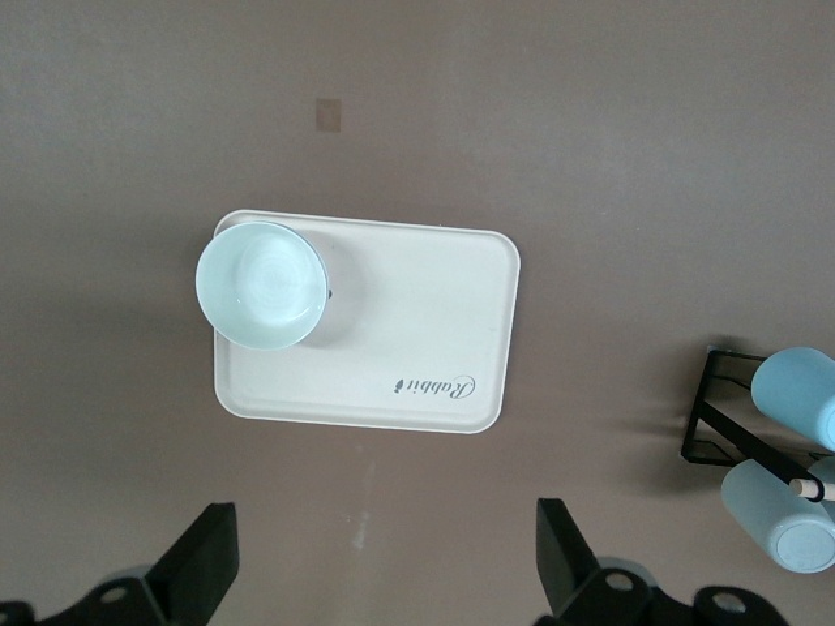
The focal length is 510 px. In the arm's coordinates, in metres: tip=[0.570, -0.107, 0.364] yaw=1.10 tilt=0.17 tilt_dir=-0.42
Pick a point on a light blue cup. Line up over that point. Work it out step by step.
Light blue cup: at (795, 390)
Where the gripper would land: (407, 287)
Gap right in the image ≈ 0.331 m
Gap up in the image ≈ -0.074 m
Image right, in the arm's axes = (cos(yaw), sin(yaw)) = (cos(1.10), sin(1.10)) = (0.454, 0.891)
Image up, in the arm's axes = (-sin(yaw), cos(yaw)) = (-0.891, 0.454)
Move = gap right · image right + gap up · image up = 0.331 · (0.454, 0.891) + (-0.074) · (-0.891, 0.454) = (0.216, 0.261) m
Target = tip + move = (0.570, -0.107) + (0.216, 0.261) = (0.786, 0.154) m
Distance to move = √(0.216² + 0.261²) = 0.339 m
Lined up before moving (within 0.02 m)? 0.339 ≥ 0.02, so no
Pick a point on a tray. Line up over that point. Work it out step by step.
Tray: at (403, 327)
Where the gripper would land: (407, 287)
Gap right in the image ≈ -0.006 m
Gap up in the image ≈ -0.042 m
Image right, in the arm's axes = (cos(yaw), sin(yaw)) = (cos(1.10), sin(1.10)) = (0.454, 0.891)
Image up, in the arm's axes = (-sin(yaw), cos(yaw)) = (-0.891, 0.454)
Move = gap right · image right + gap up · image up = -0.006 · (0.454, 0.891) + (-0.042) · (-0.891, 0.454) = (0.035, -0.024) m
Target = tip + move = (0.570, -0.107) + (0.035, -0.024) = (0.605, -0.131) m
Distance to move = √(0.035² + (-0.024)²) = 0.042 m
Lined up before moving (within 0.02 m)? 0.042 ≥ 0.02, so no
